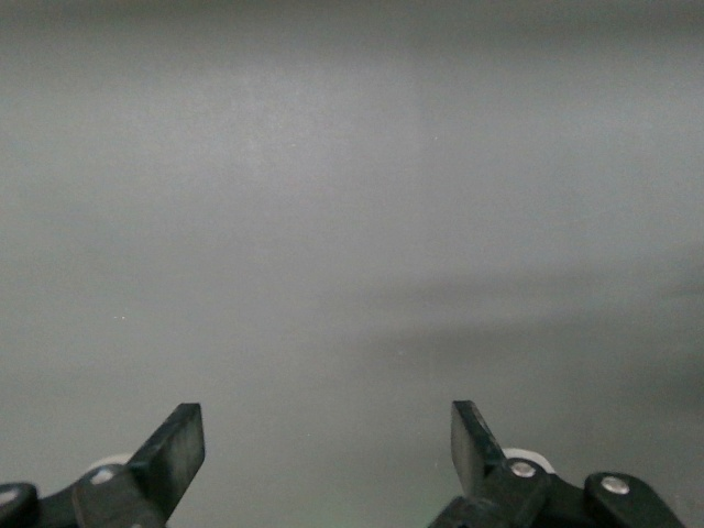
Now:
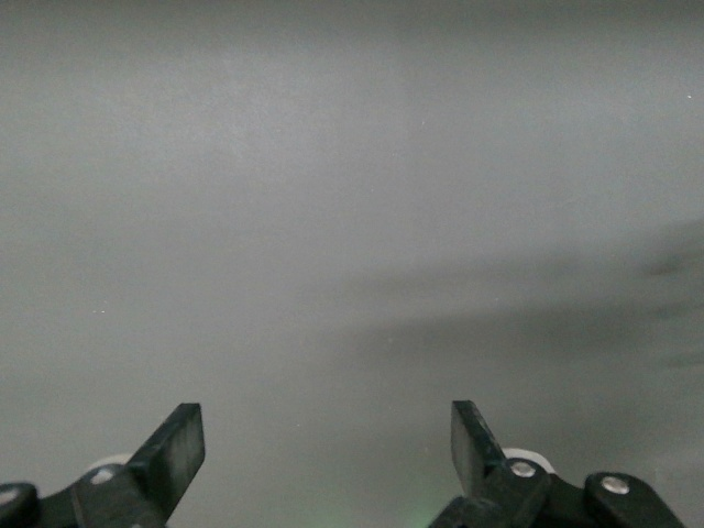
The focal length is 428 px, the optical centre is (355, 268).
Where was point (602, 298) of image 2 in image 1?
[618, 316]
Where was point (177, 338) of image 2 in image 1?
[192, 345]
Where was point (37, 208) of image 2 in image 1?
[65, 218]
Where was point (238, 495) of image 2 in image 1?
[247, 502]
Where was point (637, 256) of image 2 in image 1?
[655, 274]
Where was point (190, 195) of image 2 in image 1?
[208, 207]
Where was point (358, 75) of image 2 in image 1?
[372, 92]
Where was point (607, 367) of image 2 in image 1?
[624, 387]
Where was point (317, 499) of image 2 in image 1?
[325, 510]
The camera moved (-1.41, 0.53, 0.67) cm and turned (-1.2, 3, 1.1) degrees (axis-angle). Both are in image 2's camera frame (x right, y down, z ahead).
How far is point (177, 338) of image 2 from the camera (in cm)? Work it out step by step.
Same point in image 1: (192, 345)
Lens distortion: small
Without the rotation = (192, 345) rotated by (1.2, -3, -1.1) degrees = (168, 341)
Shift in x = 168 - 177 = -9 px, too small to triangulate
Depth by eye ≈ 57.5 cm
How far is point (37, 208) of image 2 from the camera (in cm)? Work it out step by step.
Same point in image 1: (65, 218)
Lens distortion: small
Without the rotation = (65, 218) rotated by (1.2, -3, -1.1) degrees = (29, 213)
Shift in x = 29 - 37 = -8 px, too small to triangulate
Depth by eye ≈ 53.5 cm
